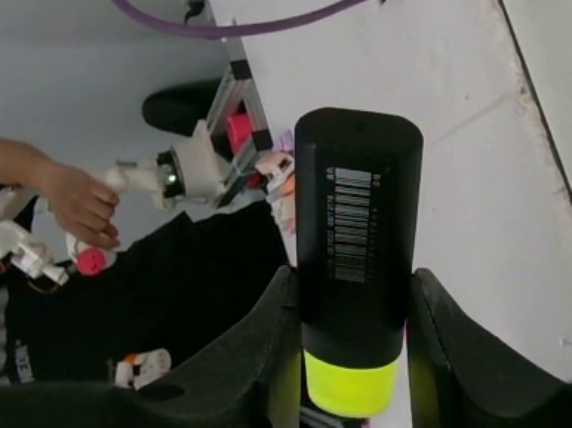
i need the depth for the surface at (547, 216)
Use m. Return JSON. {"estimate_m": 0.349}
Could you estimate how far the surface at (153, 397) is from the camera (m)? Return JSON. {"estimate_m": 0.074}
Quick one: depth of the highlighter located at (356, 234) (m)? Return JSON. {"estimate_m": 0.117}
